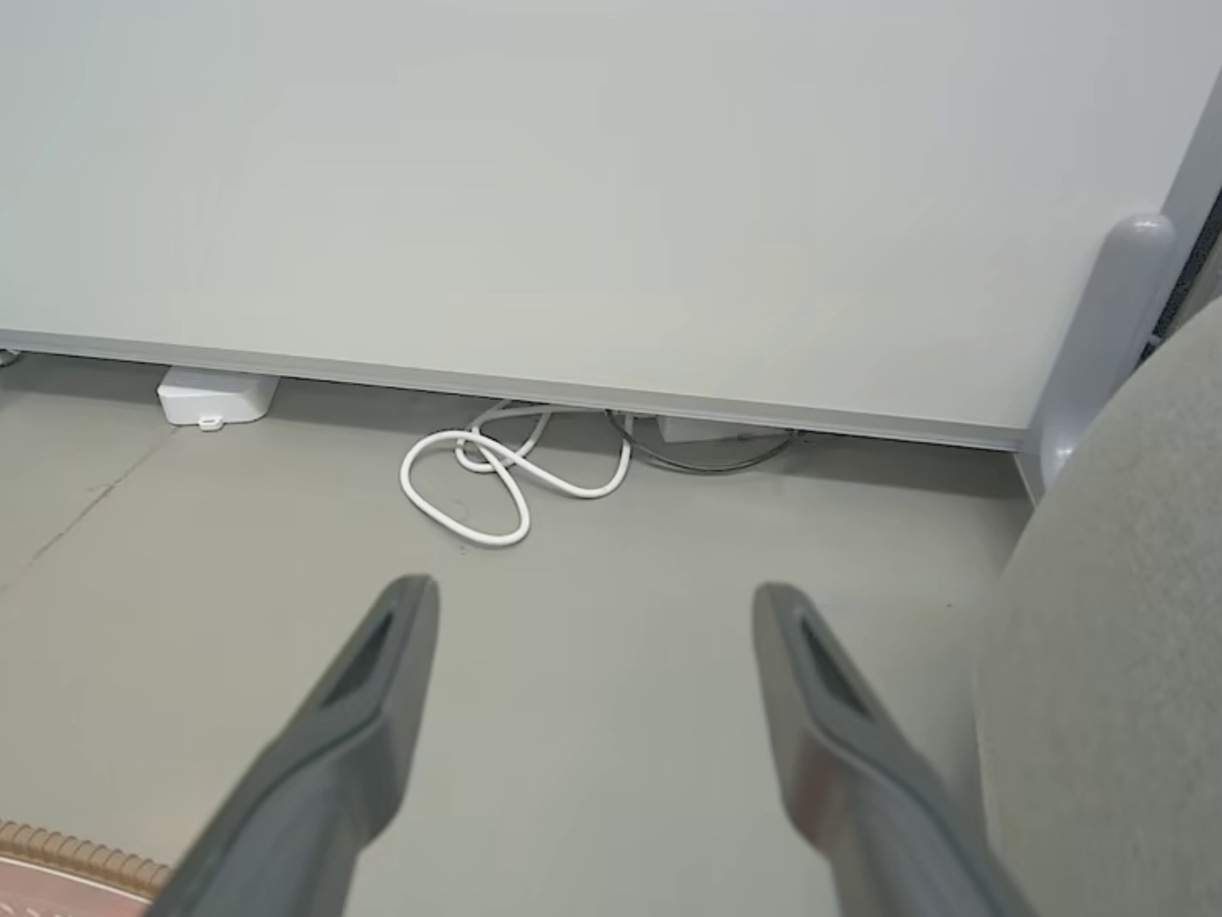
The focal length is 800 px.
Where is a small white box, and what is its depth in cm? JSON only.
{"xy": [211, 398], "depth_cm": 73.4}
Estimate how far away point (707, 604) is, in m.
0.580
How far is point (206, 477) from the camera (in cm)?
69.1
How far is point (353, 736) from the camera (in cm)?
7.7
